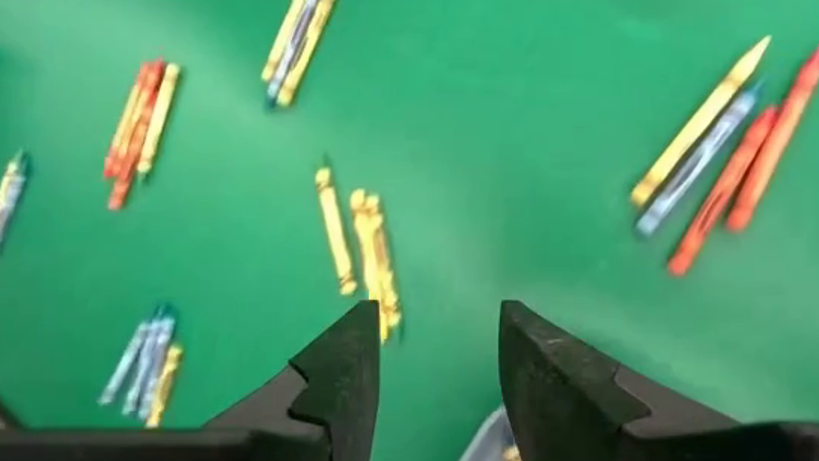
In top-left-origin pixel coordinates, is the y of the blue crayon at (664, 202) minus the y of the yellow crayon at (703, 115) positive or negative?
Positive.
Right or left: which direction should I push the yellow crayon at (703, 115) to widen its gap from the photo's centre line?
Right.
